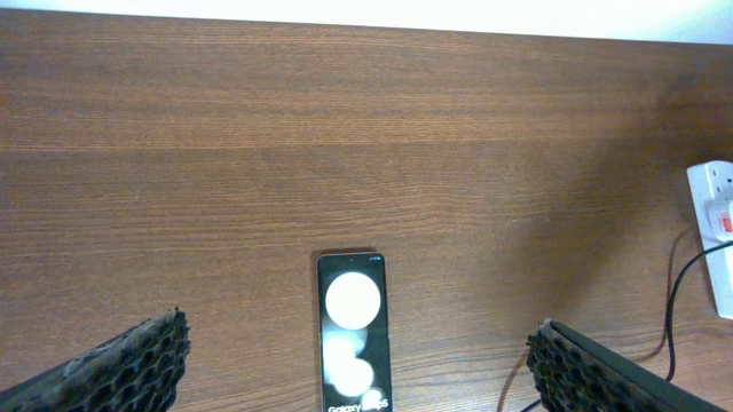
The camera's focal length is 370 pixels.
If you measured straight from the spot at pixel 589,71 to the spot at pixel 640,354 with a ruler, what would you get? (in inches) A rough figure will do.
15 in
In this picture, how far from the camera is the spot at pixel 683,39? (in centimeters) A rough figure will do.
54 cm
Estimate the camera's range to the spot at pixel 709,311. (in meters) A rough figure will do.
0.48 m
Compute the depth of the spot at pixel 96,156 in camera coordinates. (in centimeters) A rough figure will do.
36 cm
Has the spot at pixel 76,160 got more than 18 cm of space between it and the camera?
yes
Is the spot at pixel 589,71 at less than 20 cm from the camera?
no
